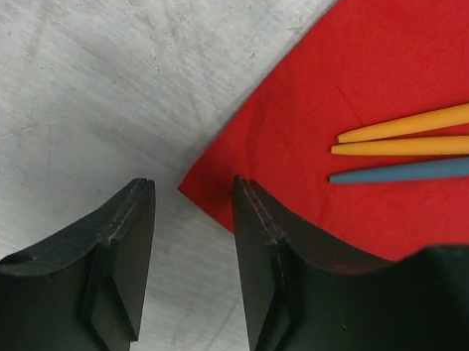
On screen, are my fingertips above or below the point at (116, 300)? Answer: above
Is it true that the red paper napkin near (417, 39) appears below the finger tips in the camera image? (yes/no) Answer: no
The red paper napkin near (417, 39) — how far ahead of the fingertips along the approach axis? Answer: 5.1 cm
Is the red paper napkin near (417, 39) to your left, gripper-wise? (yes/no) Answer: no
